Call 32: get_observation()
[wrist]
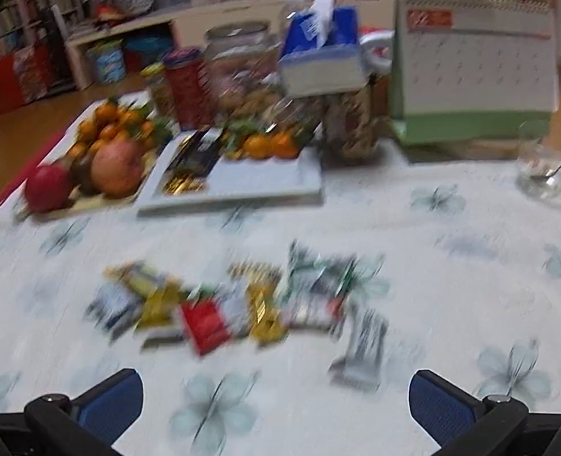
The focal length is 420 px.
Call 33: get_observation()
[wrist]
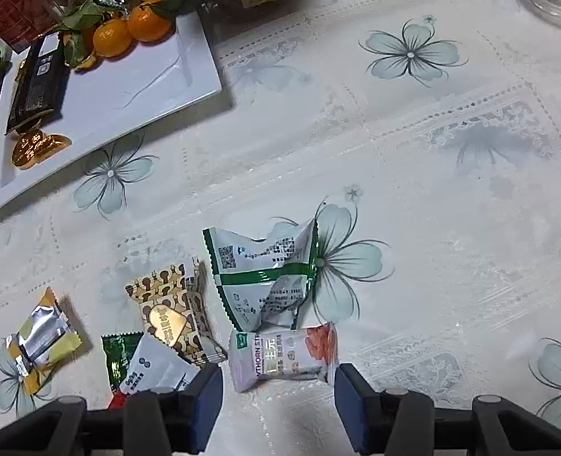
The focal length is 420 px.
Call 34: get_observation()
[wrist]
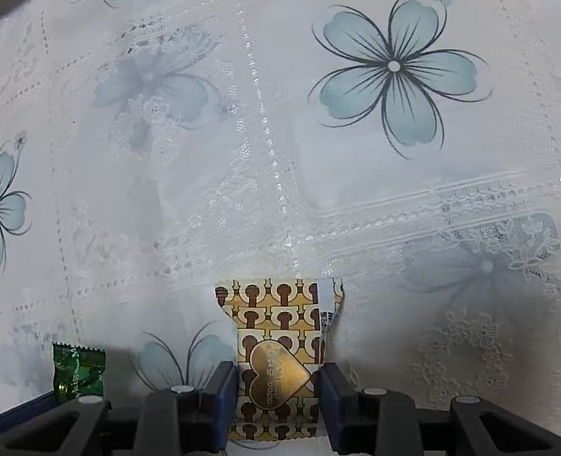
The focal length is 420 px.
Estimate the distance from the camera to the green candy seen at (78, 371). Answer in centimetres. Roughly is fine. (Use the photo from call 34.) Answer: 16
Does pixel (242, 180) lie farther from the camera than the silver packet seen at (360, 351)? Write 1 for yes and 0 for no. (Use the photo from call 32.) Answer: 1
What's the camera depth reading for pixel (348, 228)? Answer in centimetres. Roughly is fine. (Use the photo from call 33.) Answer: 27
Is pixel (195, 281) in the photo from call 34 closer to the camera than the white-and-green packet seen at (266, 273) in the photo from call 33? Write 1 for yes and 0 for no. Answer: 1
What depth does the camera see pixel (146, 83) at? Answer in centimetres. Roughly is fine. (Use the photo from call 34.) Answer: 21
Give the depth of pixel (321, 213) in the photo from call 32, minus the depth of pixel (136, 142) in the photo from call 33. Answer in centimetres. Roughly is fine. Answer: 19
